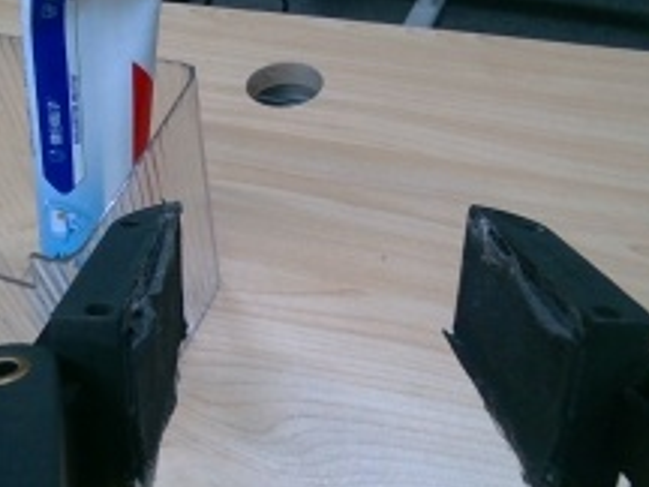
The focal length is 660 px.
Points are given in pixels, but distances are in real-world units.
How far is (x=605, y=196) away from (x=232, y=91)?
0.226 meters

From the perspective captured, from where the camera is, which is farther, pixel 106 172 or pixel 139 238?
pixel 106 172

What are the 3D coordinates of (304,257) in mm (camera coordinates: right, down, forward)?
(-10, 7, 322)

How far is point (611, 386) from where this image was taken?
0.248ft

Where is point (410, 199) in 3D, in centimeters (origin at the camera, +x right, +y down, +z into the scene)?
(4.4, -2.3, 34.6)

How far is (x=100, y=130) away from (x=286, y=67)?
0.236 metres

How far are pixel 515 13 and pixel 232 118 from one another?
1.463 metres

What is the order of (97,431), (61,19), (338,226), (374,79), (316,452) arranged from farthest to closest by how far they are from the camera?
(374,79) > (338,226) > (316,452) > (61,19) > (97,431)

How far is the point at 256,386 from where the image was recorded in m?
0.276

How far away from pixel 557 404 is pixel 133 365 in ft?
0.160

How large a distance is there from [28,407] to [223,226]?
0.279 meters

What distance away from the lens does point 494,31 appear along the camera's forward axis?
1614 mm

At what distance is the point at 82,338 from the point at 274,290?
9.42 inches

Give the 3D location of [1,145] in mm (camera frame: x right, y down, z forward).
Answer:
(-146, -44, 282)

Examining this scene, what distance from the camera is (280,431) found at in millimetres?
262

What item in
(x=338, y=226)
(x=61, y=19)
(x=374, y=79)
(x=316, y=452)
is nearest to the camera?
(x=61, y=19)

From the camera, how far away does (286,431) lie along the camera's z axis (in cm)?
26.2

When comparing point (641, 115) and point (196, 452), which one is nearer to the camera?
point (196, 452)

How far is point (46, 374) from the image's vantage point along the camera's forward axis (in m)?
0.065

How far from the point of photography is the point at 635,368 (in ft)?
0.246

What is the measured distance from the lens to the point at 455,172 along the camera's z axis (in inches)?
14.15

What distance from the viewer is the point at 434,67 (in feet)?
1.396

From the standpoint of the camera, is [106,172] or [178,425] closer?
[106,172]
